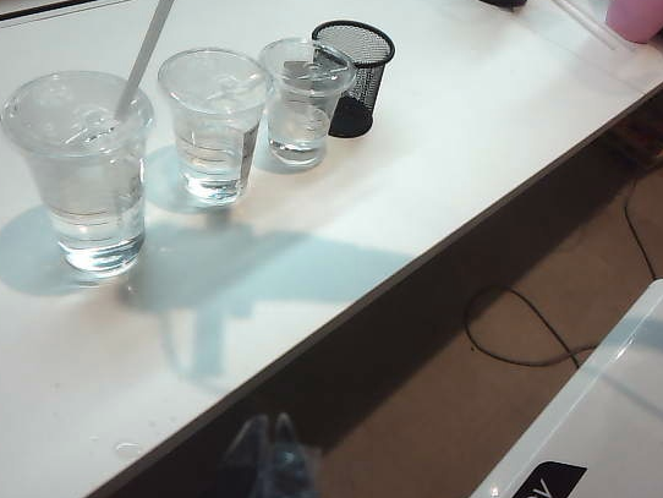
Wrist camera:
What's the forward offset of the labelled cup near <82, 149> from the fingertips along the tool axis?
27.2 centimeters
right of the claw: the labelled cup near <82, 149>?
no
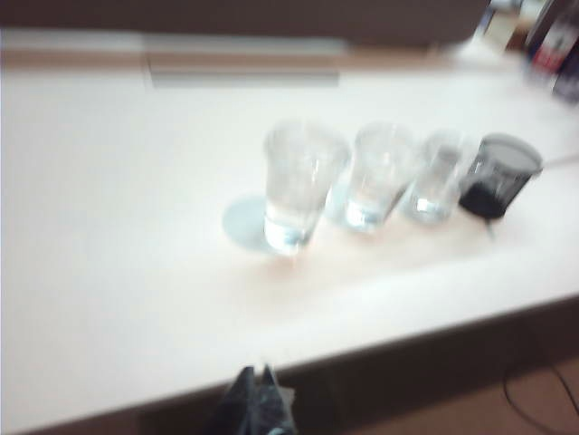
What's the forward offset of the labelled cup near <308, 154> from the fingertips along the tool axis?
34.8 centimeters
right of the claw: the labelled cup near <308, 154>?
yes
